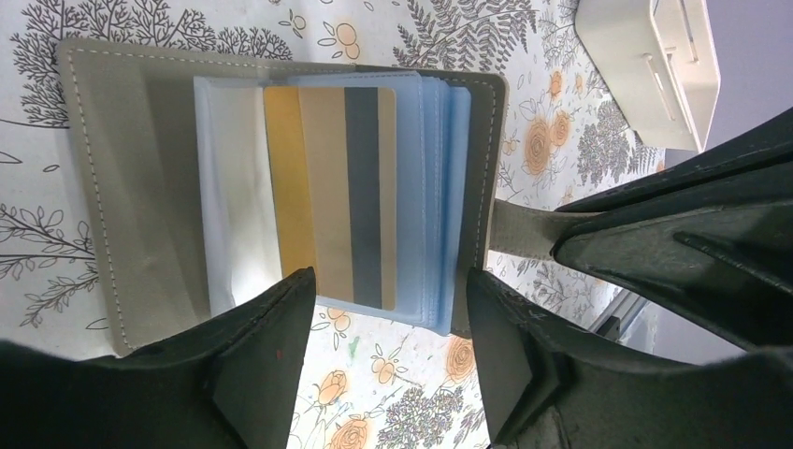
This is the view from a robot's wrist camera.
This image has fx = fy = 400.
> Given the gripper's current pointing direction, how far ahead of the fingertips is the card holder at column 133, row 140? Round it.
3cm
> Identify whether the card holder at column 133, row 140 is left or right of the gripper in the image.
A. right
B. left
B
